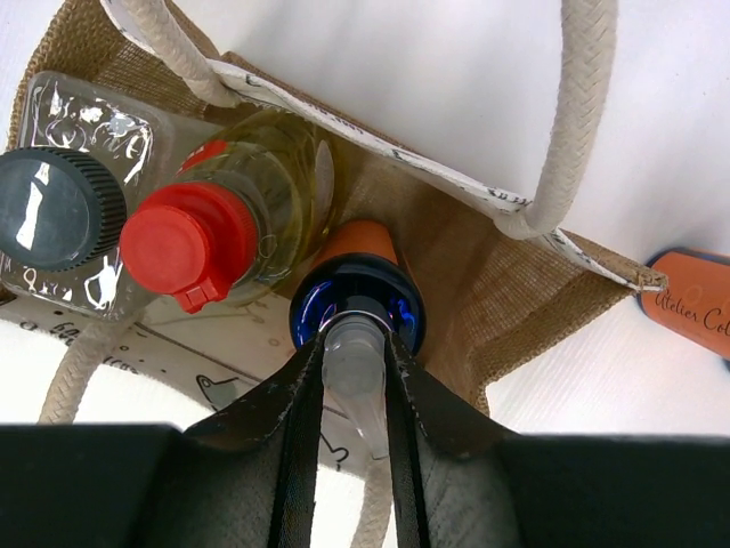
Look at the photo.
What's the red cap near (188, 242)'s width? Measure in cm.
Around 2.8 centimetres, I'd say.

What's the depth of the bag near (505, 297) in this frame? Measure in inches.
8.4 inches.

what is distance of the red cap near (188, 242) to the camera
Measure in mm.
It's about 100 millimetres away.

